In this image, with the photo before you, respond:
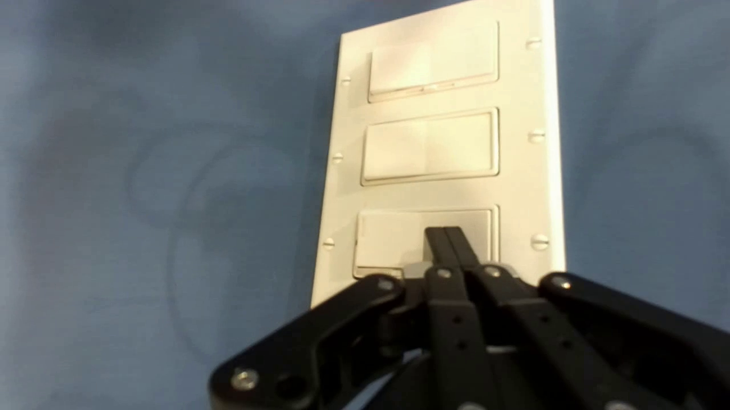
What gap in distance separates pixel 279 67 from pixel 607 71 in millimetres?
182

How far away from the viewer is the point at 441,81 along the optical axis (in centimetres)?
19.9

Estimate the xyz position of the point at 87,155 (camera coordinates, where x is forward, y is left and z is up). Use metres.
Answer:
(0.336, 0.225, 0.041)

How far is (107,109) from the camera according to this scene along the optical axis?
340mm

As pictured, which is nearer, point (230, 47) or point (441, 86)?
point (441, 86)

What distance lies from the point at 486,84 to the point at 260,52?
0.521 ft

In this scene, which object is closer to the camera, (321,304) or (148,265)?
(321,304)

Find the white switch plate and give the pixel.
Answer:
(522, 187)

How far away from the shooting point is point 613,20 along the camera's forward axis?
182 mm

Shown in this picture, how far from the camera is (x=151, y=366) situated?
0.249 meters

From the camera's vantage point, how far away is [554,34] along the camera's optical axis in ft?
0.620

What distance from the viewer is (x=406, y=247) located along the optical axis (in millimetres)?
182

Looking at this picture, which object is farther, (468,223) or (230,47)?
(230,47)

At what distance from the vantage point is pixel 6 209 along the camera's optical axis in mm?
371

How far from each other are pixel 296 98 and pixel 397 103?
0.244ft

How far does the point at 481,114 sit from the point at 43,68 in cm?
44.3

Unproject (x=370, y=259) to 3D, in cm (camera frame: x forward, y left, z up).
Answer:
(18.8, -0.1, -2.4)

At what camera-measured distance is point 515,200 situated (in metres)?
0.170
